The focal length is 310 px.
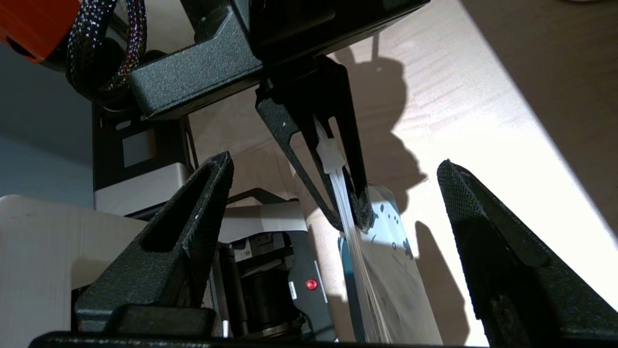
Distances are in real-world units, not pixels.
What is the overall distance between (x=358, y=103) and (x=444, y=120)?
0.259 feet

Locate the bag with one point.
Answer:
(400, 270)

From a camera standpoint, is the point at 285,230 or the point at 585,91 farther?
the point at 285,230

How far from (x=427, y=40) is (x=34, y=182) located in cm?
103.1

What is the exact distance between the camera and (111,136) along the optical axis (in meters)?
0.504

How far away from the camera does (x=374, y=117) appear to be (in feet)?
0.946

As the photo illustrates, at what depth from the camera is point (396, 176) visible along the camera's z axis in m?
0.260

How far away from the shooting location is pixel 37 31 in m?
0.341

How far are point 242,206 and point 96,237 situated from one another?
26.53 inches

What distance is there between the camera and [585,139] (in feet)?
0.760

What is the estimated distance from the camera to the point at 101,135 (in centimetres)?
50.8

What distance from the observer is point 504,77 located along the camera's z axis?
0.874ft

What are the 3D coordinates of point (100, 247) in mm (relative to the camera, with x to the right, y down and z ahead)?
(-175, 60, 255)

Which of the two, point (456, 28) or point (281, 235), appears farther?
point (281, 235)

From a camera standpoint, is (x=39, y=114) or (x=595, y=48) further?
(x=39, y=114)

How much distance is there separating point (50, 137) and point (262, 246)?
2.132ft

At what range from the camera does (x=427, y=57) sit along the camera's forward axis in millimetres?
296

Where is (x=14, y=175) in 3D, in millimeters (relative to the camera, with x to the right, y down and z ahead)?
(-771, 2, 803)
